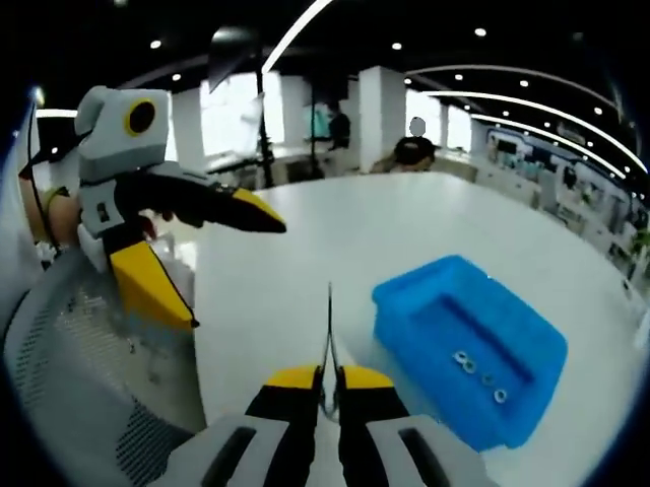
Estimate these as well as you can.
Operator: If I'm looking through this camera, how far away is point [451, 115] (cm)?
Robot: Roughly 411.2cm.
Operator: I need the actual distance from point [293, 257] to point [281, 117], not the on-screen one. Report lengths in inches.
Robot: About 167.6in.
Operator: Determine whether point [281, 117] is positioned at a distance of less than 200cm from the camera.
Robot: no
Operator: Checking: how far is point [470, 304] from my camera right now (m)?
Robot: That's 0.192m.
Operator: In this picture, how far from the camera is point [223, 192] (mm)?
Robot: The depth is 143mm.
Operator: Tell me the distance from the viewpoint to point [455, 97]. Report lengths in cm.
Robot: Point [455, 97] sits about 364.5cm away.
